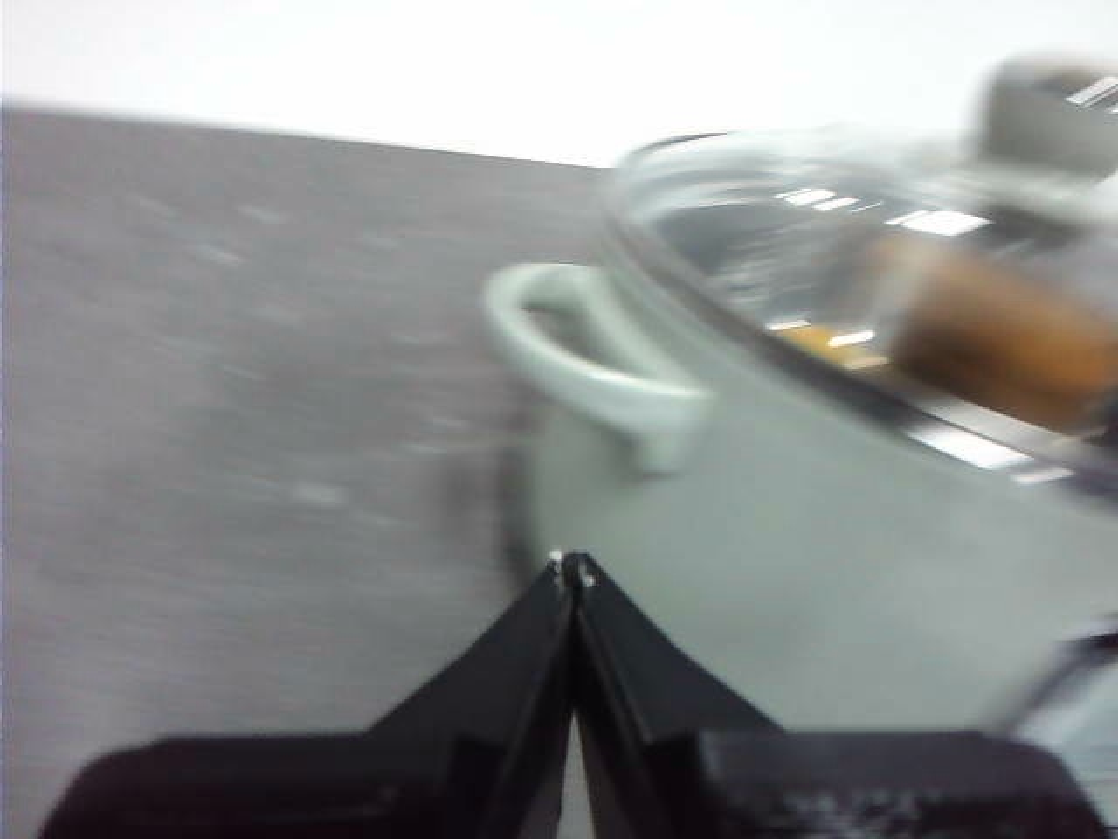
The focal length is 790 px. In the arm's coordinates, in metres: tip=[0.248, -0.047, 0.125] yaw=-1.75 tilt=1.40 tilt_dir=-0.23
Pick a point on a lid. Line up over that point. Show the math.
Lid: pixel (937, 280)
Where the gripper would land: below the picture
Offset right in the picture ≈ 0.120 m
Offset up in the picture ≈ 0.154 m
Picture right, in the arm's axes = (cos(yaw), sin(yaw)) = (cos(-1.75), sin(-1.75)) = (-0.178, -0.984)
Picture up, in the arm's axes = (-sin(yaw), cos(yaw)) = (0.984, -0.178)
Move = offset right × picture right + offset up × picture up = 0.120 × (-0.178, -0.984) + 0.154 × (0.984, -0.178) = (0.130, -0.145) m
New position = tip + move = (0.248, -0.047) + (0.130, -0.145) = (0.378, -0.192) m
Distance to move = √(0.130² + (-0.145)²) = 0.195 m
Lined up before the move (within 0.02 m)? 0.195 ≥ 0.02, so no
